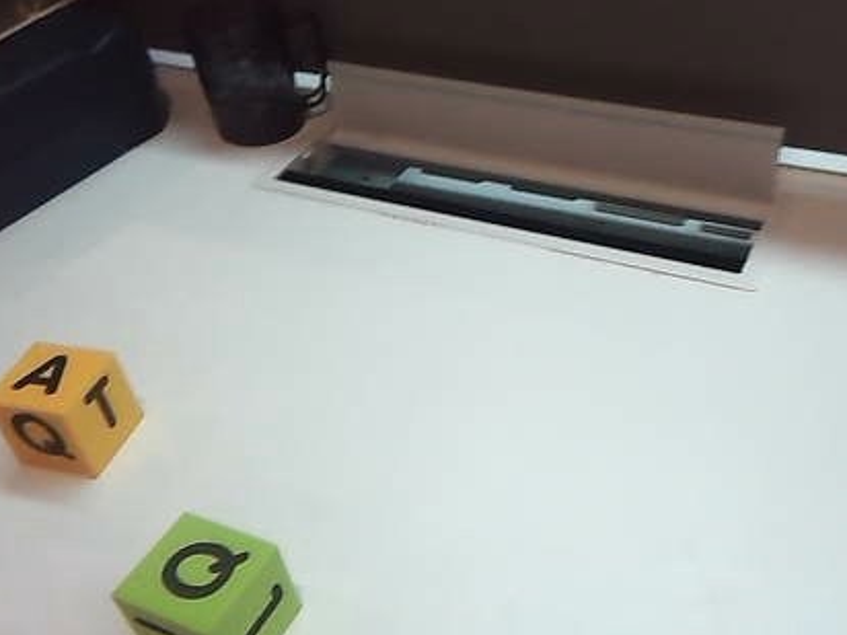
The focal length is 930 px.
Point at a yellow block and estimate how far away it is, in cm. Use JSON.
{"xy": [66, 409], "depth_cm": 48.9}
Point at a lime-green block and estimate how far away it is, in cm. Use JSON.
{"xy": [208, 601], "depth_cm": 39.7}
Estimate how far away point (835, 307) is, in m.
0.587
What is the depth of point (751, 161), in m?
0.661
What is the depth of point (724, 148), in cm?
66.5
